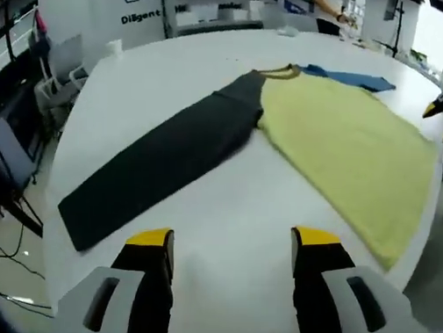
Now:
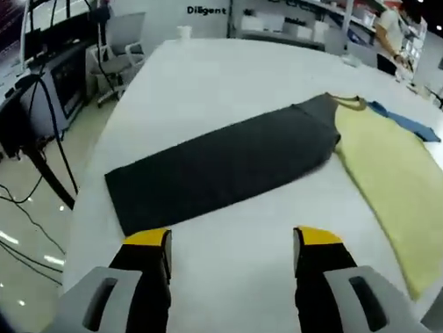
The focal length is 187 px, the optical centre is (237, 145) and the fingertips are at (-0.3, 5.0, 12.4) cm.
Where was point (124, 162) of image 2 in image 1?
[71, 189]
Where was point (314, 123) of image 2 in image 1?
[233, 105]
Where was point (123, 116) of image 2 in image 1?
[67, 147]
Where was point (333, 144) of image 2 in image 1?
[254, 121]
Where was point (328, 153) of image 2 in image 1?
[248, 132]
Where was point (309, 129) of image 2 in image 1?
[228, 112]
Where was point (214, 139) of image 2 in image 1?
[140, 147]
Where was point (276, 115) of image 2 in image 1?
[196, 107]
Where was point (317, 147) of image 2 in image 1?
[232, 129]
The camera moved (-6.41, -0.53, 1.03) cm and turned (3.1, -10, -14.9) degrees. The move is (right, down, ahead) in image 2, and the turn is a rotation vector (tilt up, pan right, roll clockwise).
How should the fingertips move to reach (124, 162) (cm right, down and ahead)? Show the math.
Match in image 1: (71, 189)
Lens distortion: too large to triangulate
Depth ≈ 19.7 cm
Right of the camera ≈ -13.8 cm
Down from the camera ≈ 2.0 cm
Offset = (right, down, depth) − fingertips = (-13.8, 2.0, 19.7) − (-0.3, 5.0, 12.4) = (-13.5, -3.0, 7.3) cm
If I closed now, would that point be between the fingertips? no
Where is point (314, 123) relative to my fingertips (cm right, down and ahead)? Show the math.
Match in image 1: (233, 105)
Lens distortion: too large to triangulate
Depth ≈ 28.7 cm
Right of the camera ≈ 12.7 cm
Down from the camera ≈ -3.6 cm
Offset = (right, down, depth) − fingertips = (12.7, -3.6, 28.7) − (-0.3, 5.0, 12.4) = (13.0, -8.6, 16.3) cm
If I closed now, would that point be between the fingertips? no
